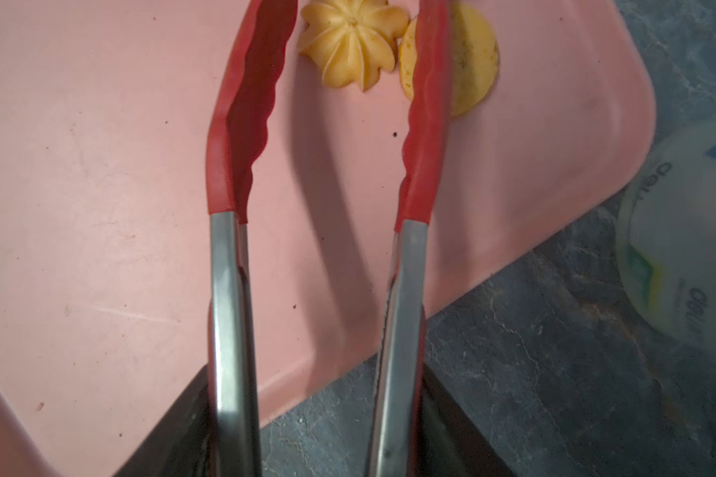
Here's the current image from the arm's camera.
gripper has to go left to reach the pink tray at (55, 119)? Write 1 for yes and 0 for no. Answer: 1
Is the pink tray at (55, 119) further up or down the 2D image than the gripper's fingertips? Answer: The pink tray at (55, 119) is further up in the 2D image.
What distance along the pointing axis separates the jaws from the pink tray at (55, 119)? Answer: The pink tray at (55, 119): 0.072 m.
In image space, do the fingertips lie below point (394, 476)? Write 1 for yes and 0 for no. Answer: 0.
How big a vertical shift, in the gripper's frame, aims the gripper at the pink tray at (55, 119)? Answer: Move 0.055 m up.
